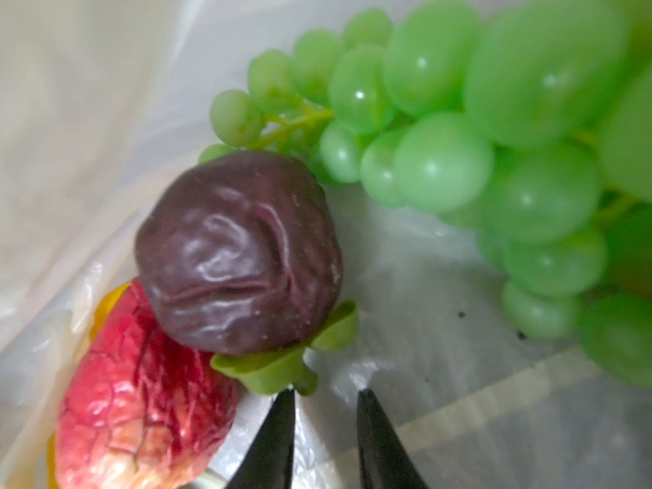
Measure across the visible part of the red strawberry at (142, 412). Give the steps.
True size ≈ 5.0 cm
Opposite edges: (75, 370), (213, 456)
Size in pixels = sqrt((213 - 75)^2 + (456 - 370)^2) = 163 px
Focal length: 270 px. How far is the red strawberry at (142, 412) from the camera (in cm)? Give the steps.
Distance from the camera = focal length * true size / size in pixels = 270 * 5.0 / 163 = 8.3 cm
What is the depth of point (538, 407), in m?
0.08
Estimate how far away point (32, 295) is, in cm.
17.1
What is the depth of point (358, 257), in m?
0.10
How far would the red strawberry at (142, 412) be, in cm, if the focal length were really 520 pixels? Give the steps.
Distance from the camera = focal length * true size / size in pixels = 520 * 5.0 / 163 = 16.0 cm
